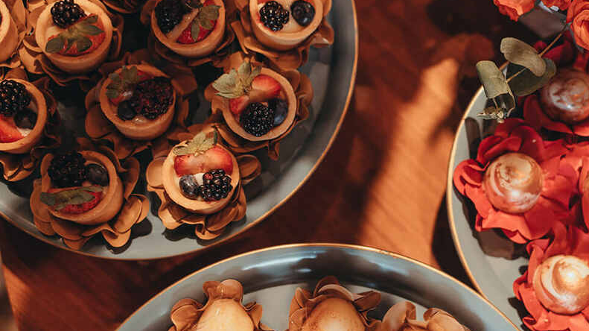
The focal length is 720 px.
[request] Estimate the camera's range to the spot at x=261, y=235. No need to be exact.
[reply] 19 in
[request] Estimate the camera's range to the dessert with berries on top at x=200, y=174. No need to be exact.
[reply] 17 in
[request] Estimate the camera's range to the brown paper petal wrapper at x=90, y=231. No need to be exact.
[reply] 17 in
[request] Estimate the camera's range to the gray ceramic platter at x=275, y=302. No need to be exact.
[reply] 18 in
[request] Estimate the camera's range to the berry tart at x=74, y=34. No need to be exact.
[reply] 17 in
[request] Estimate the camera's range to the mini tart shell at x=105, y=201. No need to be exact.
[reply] 17 in
